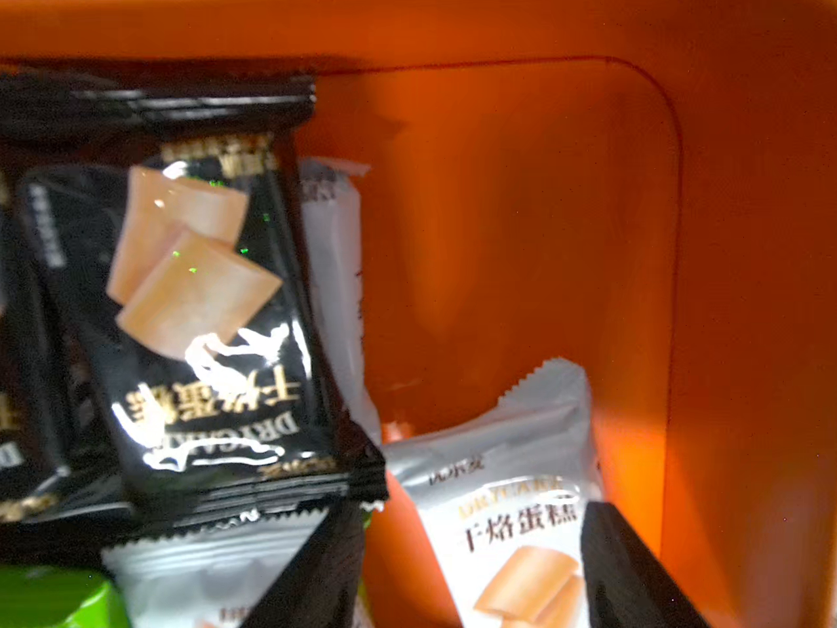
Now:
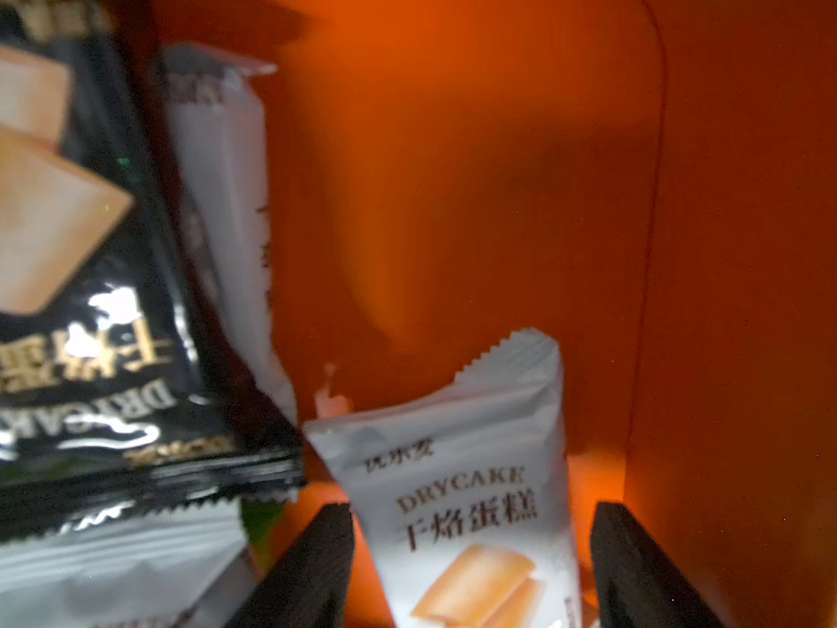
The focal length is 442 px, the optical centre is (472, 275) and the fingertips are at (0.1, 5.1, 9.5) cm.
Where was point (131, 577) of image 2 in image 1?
[248, 570]
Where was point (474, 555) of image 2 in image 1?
[524, 555]
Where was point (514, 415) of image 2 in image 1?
[550, 432]
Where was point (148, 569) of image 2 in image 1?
[260, 564]
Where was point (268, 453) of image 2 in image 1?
[360, 470]
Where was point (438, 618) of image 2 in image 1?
[496, 612]
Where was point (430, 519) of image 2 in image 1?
[485, 523]
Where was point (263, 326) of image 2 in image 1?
[358, 365]
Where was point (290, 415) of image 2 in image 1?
[375, 438]
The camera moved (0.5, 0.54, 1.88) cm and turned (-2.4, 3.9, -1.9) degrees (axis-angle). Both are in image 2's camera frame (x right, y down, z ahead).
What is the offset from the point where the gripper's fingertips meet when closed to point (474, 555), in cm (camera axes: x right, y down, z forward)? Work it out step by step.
Match in image 1: (524, 555)
Lens distortion: small, but non-square pixels can throw off triangulation
Depth by eye ≈ 9.8 cm
Right of the camera ≈ 0.1 cm
Down from the camera ≈ 5.8 cm
Offset = (right, down, depth) - fingertips = (0.1, 5.8, 9.8) - (0.1, 5.1, 9.5) = (0.0, 0.7, 0.3) cm
If I closed now, would that point be between the fingertips? yes
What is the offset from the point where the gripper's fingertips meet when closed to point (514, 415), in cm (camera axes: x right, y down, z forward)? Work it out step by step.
Match in image 1: (550, 432)
Lens distortion: small, but non-square pixels can throw off triangulation
Depth by eye ≈ 9.5 cm
Right of the camera ≈ 0.9 cm
Down from the camera ≈ 2.8 cm
Offset = (right, down, depth) - fingertips = (0.9, 2.8, 9.5) - (0.1, 5.1, 9.5) = (0.8, -2.3, 0.0) cm
If I closed now, would that point be between the fingertips? no
